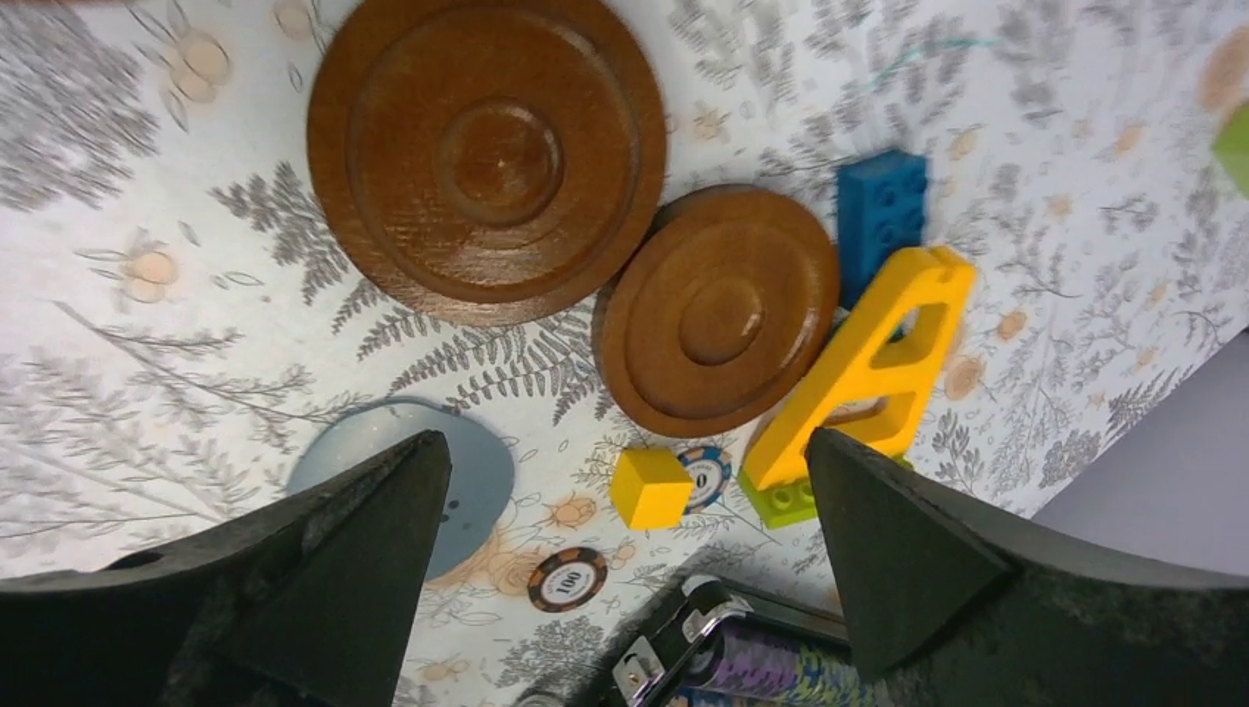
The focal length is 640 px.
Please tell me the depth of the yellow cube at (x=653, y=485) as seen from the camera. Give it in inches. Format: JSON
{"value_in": 10.4}
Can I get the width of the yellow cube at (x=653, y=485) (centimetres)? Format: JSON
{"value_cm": 3.7}
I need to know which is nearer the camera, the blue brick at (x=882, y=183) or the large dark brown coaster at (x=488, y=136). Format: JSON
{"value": "large dark brown coaster"}
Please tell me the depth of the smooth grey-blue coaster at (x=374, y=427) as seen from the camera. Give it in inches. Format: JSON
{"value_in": 9.0}
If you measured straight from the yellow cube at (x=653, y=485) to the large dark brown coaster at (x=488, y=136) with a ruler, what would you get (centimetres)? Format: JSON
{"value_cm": 14.9}
